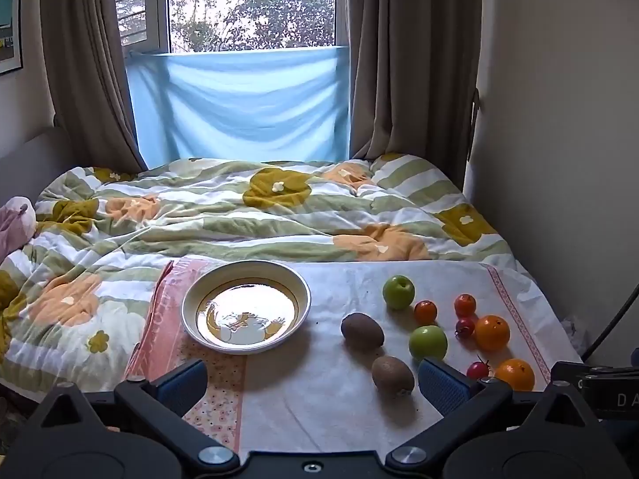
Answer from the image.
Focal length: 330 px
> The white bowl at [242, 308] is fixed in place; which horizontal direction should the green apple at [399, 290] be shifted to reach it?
Left
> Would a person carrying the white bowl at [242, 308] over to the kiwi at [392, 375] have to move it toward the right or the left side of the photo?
Right
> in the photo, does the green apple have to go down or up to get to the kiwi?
Down
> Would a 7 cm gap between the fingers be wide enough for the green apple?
Yes
